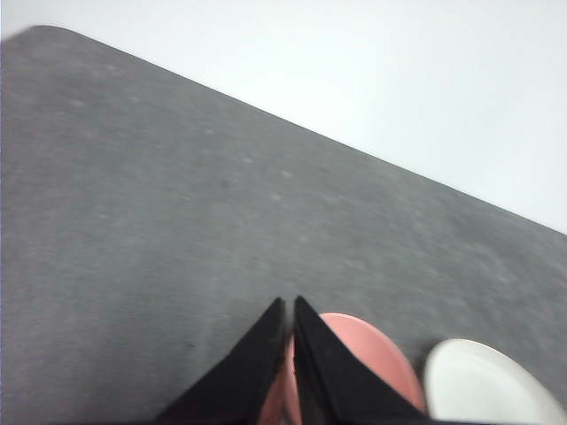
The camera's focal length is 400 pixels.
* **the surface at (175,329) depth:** 0.349 metres.
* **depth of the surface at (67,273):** 0.344 metres.
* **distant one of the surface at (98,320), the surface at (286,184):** The surface at (286,184).
